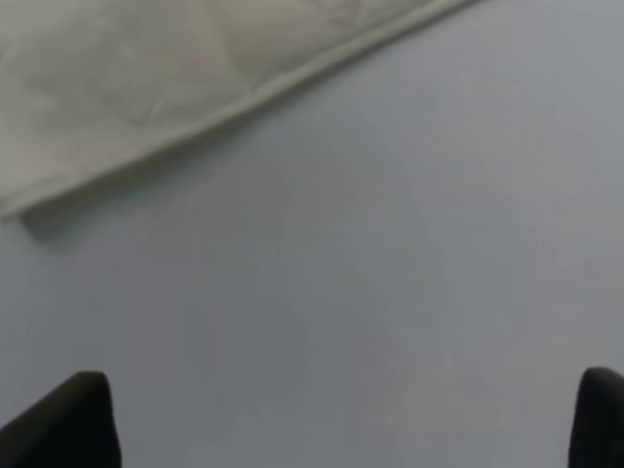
straight-line distance the surface at (59, 56) to the surface at (250, 50): 0.071 meters
farthest of the surface at (2, 409) and the surface at (391, 205): the surface at (2, 409)
the surface at (59, 56) distance from lens: 0.238 meters
sensor-to-surface at (250, 50) distance: 0.231 meters
the surface at (32, 87) z distance from camera: 0.241 meters
